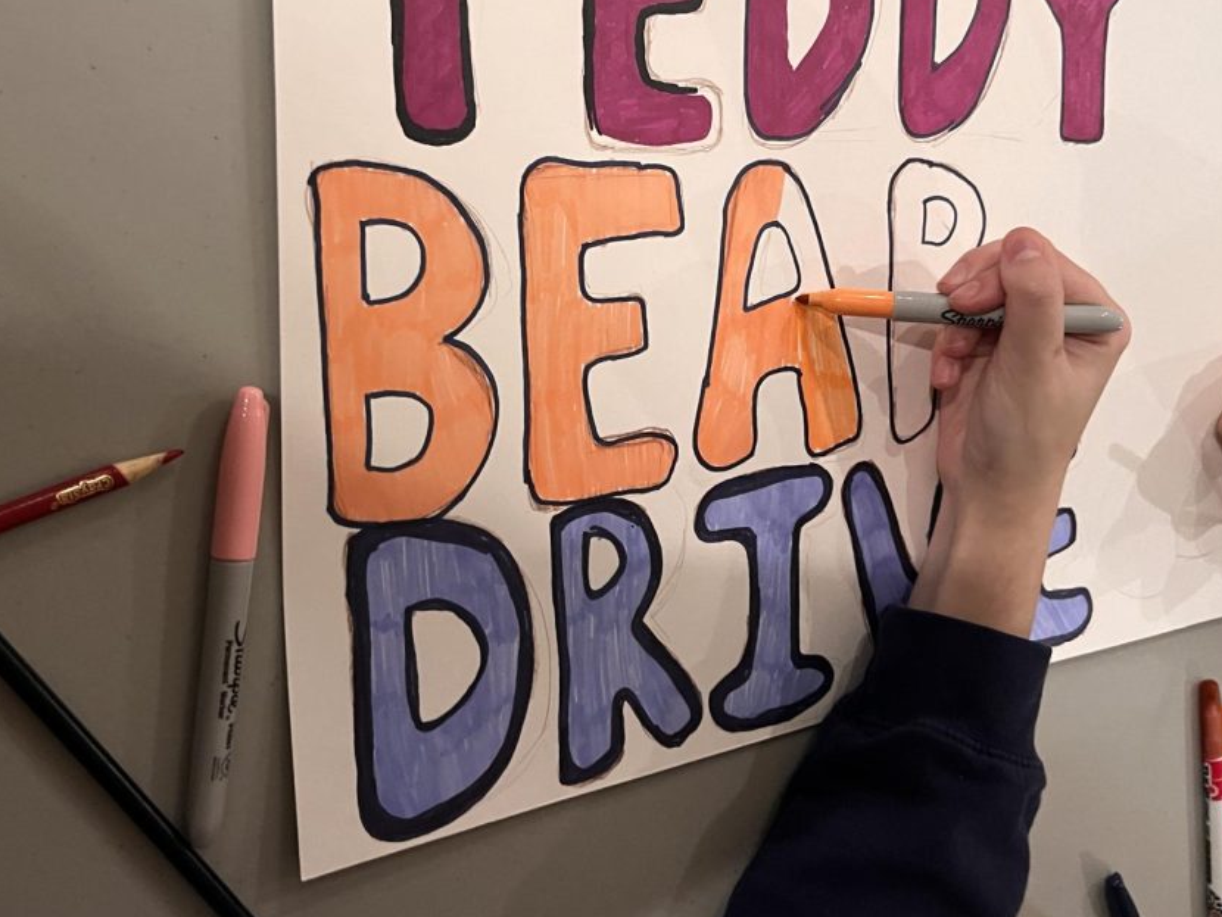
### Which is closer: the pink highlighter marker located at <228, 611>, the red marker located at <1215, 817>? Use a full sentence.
Measured from the camera, the closer of the pink highlighter marker located at <228, 611> and the red marker located at <1215, 817> is the pink highlighter marker.

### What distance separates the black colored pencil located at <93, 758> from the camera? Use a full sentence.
Measured from the camera, the black colored pencil located at <93, 758> is 35.2cm away.

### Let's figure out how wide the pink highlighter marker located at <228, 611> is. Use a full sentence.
The physical width of the pink highlighter marker located at <228, 611> comes out to 1.2cm.

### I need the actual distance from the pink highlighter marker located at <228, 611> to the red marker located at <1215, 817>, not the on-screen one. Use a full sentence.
The 3D distance between the pink highlighter marker located at <228, 611> and the red marker located at <1215, 817> comes to 48.0cm.

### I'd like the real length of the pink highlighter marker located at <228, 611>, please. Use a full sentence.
A ruler laid along the pink highlighter marker located at <228, 611> would read about 13.7cm.

